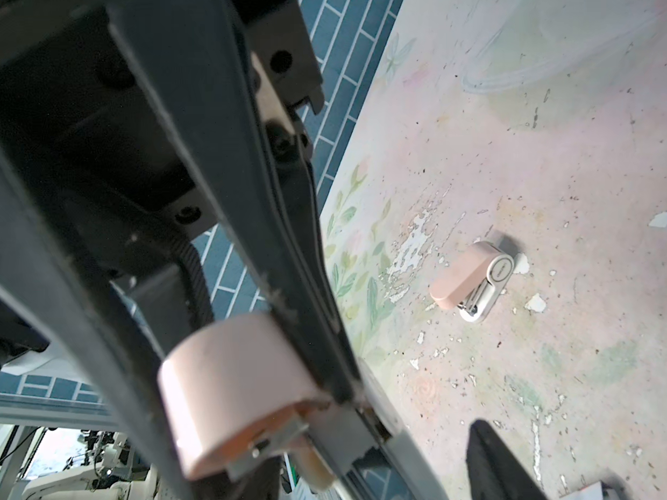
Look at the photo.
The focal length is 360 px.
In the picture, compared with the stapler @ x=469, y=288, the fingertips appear lower.
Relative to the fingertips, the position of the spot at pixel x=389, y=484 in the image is lower.
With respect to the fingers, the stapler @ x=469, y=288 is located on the right.
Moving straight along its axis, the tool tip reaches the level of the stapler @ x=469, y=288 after 0.183 meters.
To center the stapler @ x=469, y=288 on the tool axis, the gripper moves 0.085 meters right and 0.084 meters down.
